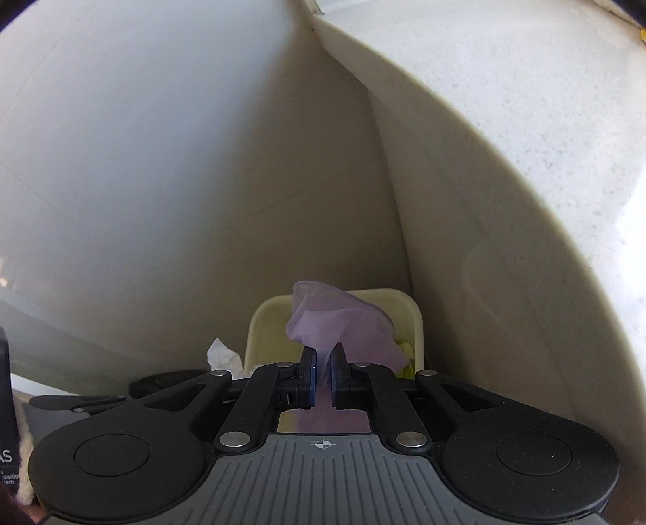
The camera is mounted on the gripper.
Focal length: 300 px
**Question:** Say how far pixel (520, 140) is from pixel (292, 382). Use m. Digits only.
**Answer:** 0.103

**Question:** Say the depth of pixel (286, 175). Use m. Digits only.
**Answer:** 0.298

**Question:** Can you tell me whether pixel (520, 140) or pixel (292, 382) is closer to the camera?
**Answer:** pixel (520, 140)

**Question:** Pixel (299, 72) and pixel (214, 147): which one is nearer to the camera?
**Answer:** pixel (299, 72)

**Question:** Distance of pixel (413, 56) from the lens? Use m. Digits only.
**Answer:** 0.101

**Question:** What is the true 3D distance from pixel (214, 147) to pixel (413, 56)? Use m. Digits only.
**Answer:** 0.205

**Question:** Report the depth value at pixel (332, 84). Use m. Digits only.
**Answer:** 0.224

